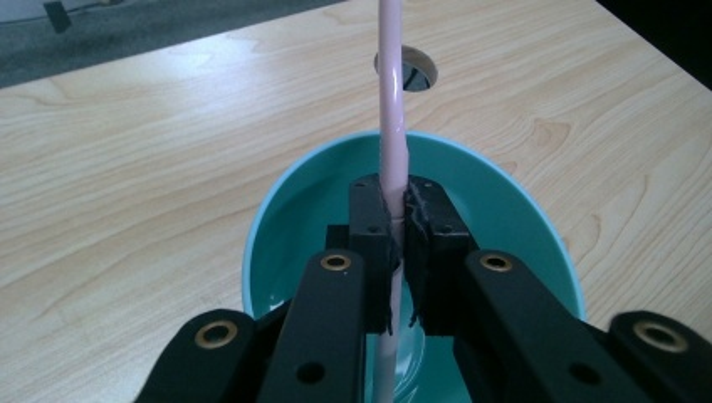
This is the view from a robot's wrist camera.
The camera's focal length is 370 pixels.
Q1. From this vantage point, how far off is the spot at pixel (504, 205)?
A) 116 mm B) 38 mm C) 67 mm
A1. A)

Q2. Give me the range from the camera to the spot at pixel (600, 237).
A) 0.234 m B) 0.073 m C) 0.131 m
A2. A)

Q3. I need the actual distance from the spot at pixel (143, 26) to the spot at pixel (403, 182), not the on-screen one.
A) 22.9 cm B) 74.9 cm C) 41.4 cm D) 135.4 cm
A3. D)

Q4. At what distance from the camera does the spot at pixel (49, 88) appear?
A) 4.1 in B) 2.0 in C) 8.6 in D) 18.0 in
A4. C)

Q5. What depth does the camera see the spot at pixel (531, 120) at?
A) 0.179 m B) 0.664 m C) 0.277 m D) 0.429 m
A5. C)

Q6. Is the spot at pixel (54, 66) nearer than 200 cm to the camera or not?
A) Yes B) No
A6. A)

